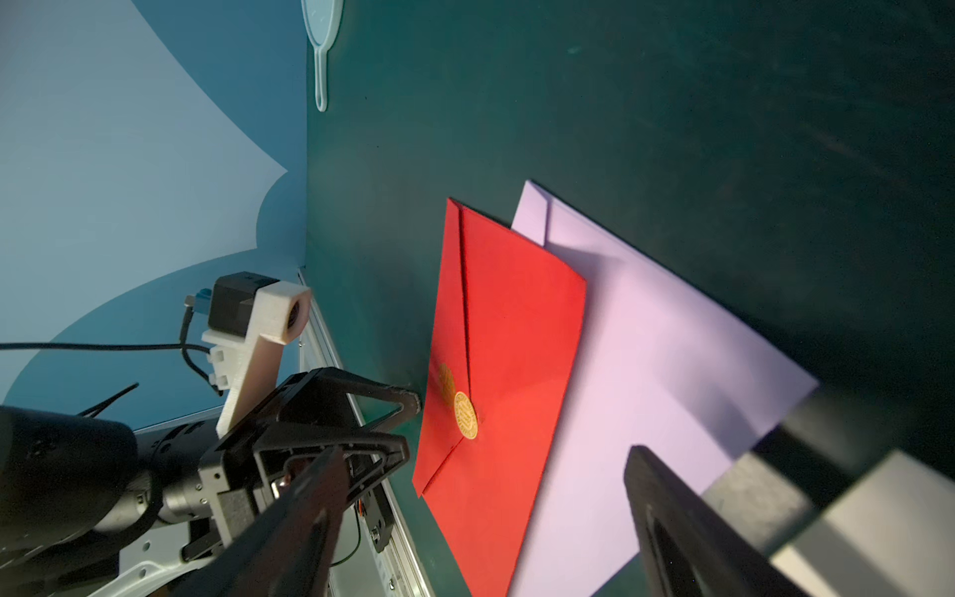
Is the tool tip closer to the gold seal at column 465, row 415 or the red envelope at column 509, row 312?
The red envelope
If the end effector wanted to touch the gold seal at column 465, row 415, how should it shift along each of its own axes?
0.9 cm left, 7.3 cm down, 8.6 cm forward
